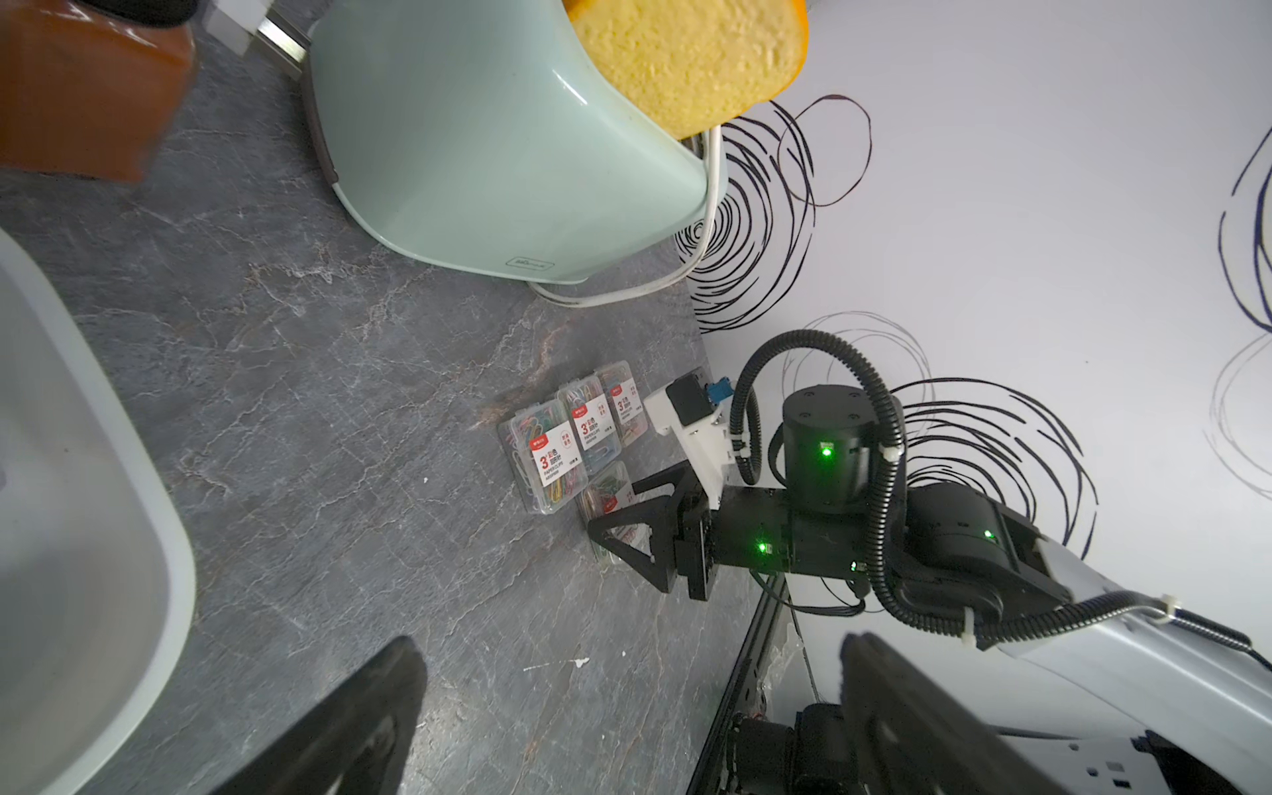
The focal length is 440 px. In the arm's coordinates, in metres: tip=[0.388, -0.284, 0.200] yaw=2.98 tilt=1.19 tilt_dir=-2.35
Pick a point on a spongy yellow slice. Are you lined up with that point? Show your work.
Spongy yellow slice: at (695, 59)
Going straight down, the gripper lands at: (275, 626)
Error right in the picture ≈ 0.038 m
Error up in the picture ≈ 0.226 m
Picture right, in the arm's axes = (cos(yaw), sin(yaw)) = (cos(2.98), sin(2.98)) = (-0.987, 0.161)
Picture up, in the arm's axes = (-sin(yaw), cos(yaw)) = (-0.161, -0.987)
Move = error right × picture right + error up × picture up = 0.038 × (-0.987, 0.161) + 0.226 × (-0.161, -0.987) = (-0.074, -0.217) m
Target = tip + move = (0.388, -0.284) + (-0.074, -0.217) = (0.314, -0.501) m
Length of the move = √((-0.074)² + (-0.217)²) = 0.229 m
Lined up (within 0.02 m)? 0.229 ≥ 0.02, so no
